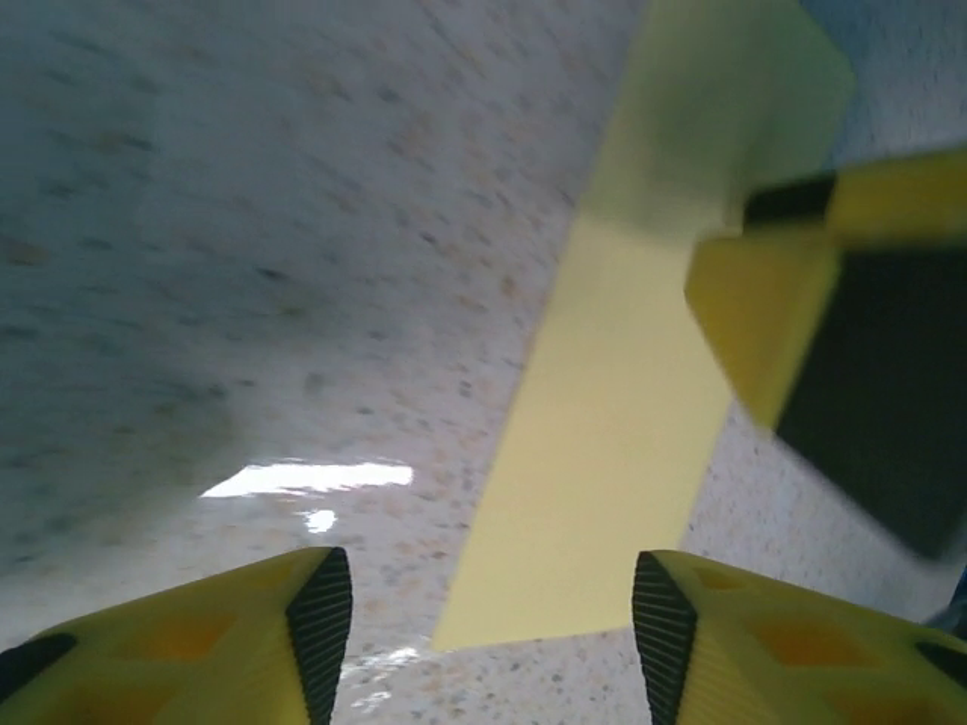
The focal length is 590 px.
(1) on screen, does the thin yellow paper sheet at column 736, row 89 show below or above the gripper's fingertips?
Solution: In the frame, the thin yellow paper sheet at column 736, row 89 is above the gripper's fingertips.
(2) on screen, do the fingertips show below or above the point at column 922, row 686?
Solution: The fingertips appear above the point at column 922, row 686 in the image.
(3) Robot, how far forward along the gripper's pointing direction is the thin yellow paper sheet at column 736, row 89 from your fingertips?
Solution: It's 10.6 centimeters.
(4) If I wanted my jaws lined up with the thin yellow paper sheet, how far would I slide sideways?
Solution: 6.5 centimeters right, roughly.
